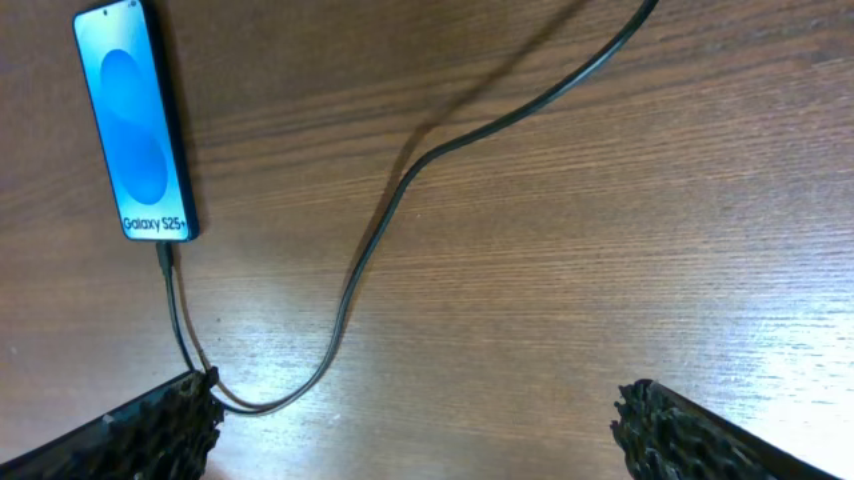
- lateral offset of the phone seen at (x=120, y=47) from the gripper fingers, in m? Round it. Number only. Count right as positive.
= -0.20
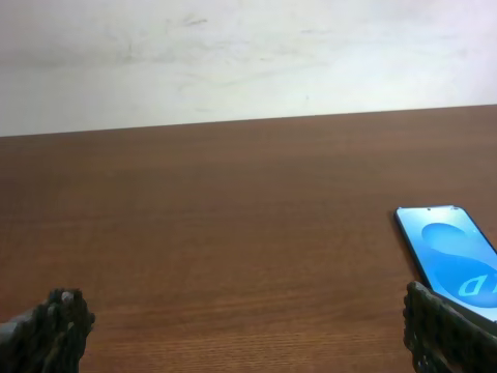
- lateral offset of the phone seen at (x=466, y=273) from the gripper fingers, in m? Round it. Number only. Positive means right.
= 0.19
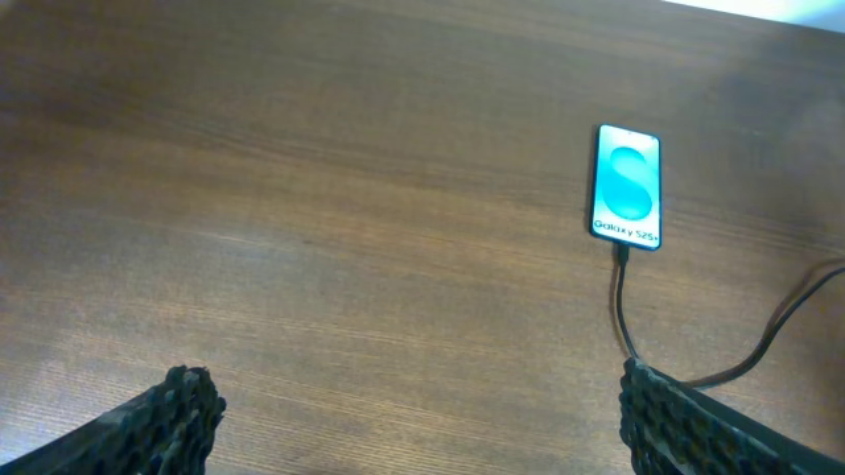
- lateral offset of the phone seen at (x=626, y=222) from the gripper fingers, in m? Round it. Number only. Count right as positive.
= 0.22
